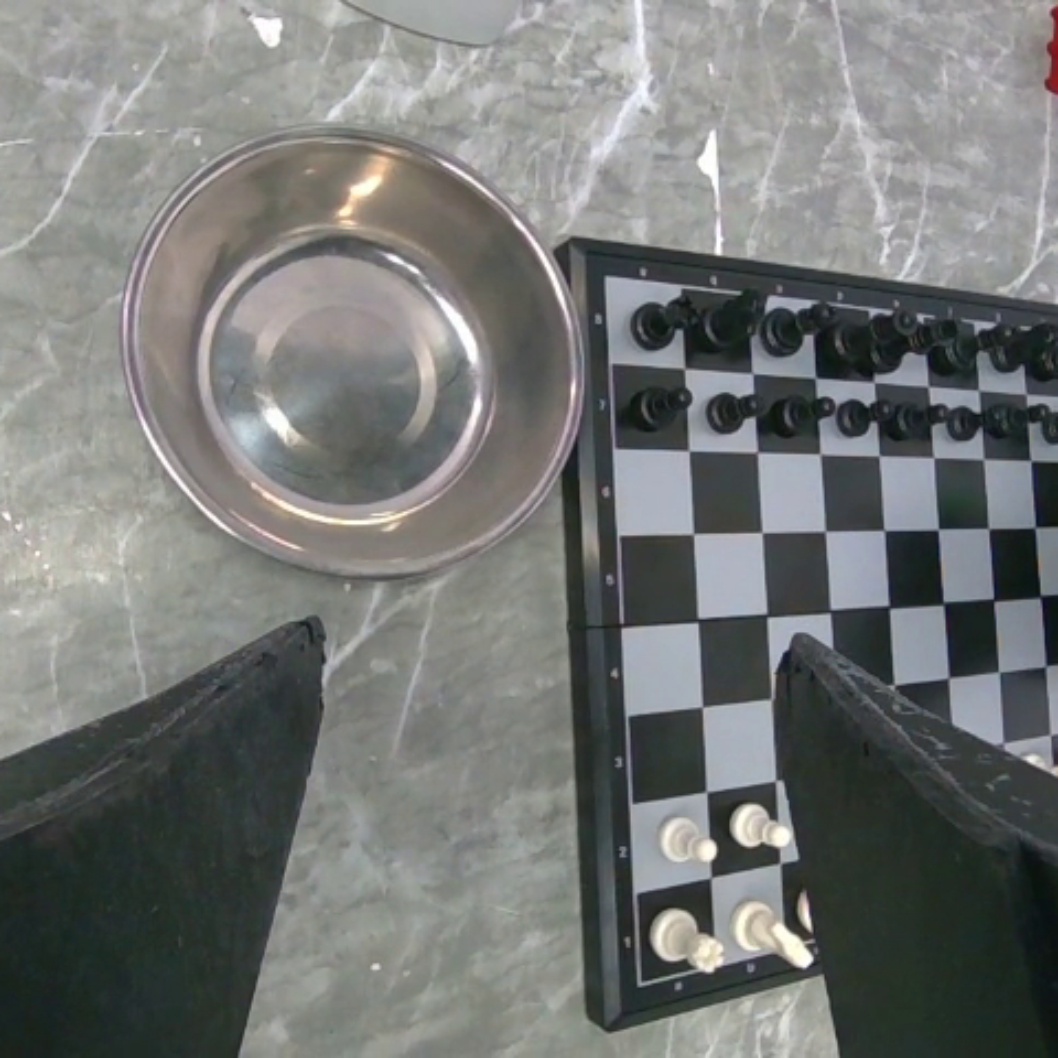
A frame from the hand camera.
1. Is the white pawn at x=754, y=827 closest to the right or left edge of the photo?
right
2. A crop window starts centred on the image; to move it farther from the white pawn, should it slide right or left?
left
